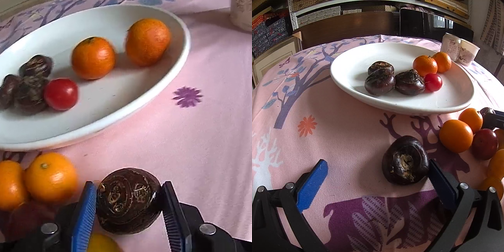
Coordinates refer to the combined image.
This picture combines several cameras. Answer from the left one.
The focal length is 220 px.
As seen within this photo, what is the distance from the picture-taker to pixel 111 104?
7.41 inches

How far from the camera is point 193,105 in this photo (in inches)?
7.01

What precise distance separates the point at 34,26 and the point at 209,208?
0.472 metres

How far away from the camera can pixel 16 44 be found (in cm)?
28.5

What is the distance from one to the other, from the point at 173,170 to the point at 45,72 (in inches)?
7.11

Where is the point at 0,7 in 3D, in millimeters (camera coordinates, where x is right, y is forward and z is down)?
(-804, 1086, -766)

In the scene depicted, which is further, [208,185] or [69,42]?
[69,42]

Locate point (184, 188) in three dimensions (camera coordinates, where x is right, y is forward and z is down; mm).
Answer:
(38, 134, 40)

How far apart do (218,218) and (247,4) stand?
0.814 feet

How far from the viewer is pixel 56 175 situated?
129 mm

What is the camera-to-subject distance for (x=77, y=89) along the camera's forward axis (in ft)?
0.618

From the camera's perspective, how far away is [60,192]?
0.425 feet

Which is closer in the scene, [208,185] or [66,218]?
[66,218]

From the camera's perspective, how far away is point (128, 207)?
10.8 cm

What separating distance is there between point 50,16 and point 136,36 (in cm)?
34.8

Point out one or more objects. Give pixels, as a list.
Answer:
- loose dark water chestnut (128, 205)
- white plate (128, 104)

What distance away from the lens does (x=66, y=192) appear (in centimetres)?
13.2
